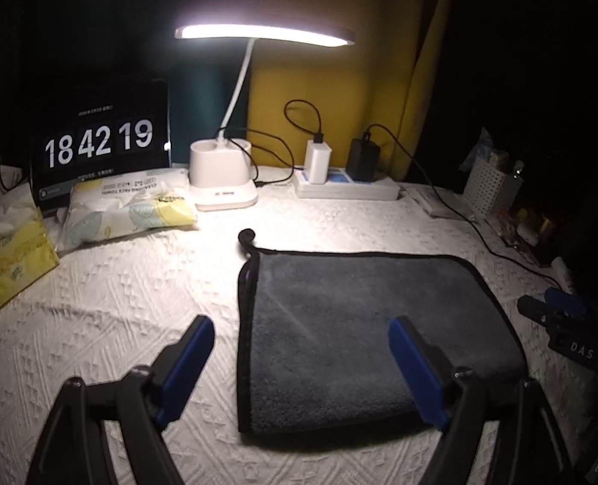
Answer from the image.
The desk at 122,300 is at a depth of 20.3 centimeters.
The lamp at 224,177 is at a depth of 36.6 centimeters.
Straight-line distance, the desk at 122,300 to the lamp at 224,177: 23.0 centimeters.
